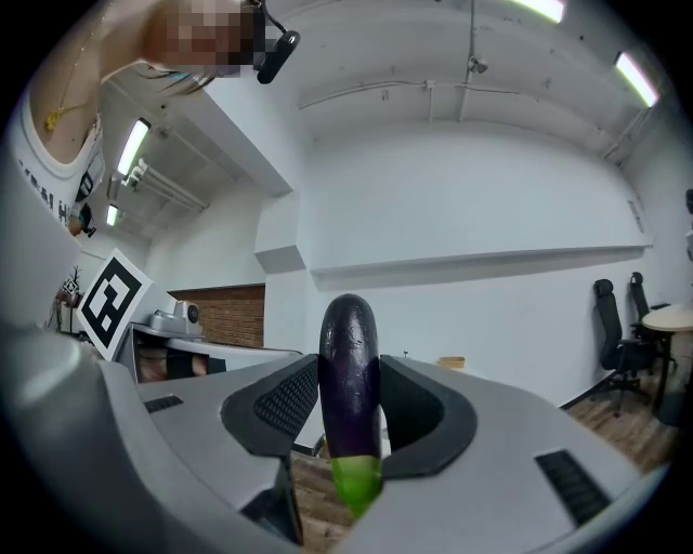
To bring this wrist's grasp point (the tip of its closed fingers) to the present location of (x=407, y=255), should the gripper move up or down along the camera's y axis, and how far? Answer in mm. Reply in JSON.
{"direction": "up", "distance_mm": 185}

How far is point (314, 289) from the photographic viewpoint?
1273 mm

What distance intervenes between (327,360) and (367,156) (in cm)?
172.4

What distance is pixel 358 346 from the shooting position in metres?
0.101

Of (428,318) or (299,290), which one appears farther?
(299,290)

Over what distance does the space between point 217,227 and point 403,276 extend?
95.91 inches

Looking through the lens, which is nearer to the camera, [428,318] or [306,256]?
[428,318]

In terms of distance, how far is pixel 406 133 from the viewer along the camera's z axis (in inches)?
50.94

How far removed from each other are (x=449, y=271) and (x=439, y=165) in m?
0.909

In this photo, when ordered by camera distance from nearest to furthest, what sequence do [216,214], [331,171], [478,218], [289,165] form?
[478,218], [289,165], [331,171], [216,214]

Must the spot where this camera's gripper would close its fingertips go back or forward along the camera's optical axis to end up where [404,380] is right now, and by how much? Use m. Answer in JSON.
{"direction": "back", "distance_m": 0.035}

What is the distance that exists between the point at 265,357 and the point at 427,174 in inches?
60.26

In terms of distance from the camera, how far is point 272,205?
1269 millimetres

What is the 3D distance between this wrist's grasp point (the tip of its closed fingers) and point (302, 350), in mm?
1124

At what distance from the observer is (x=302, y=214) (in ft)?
3.951

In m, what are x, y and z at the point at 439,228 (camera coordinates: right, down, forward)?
(0.624, -0.326, 1.027)

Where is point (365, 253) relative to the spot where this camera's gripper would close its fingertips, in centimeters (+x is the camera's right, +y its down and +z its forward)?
(12.2, -20.7, 102.5)

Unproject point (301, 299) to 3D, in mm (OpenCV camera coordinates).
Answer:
(-350, 173, 1169)

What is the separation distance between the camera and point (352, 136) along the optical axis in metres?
1.468

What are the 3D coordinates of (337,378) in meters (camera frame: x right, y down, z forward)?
(-0.008, 0.066, 0.095)

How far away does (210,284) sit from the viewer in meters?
1.642

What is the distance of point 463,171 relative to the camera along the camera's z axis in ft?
3.469

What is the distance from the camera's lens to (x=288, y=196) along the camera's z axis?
1.237 meters

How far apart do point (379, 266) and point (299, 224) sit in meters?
0.671

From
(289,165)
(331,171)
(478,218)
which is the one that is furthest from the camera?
(331,171)

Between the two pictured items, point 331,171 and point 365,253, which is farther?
point 331,171

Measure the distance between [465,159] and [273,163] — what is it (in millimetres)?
1589
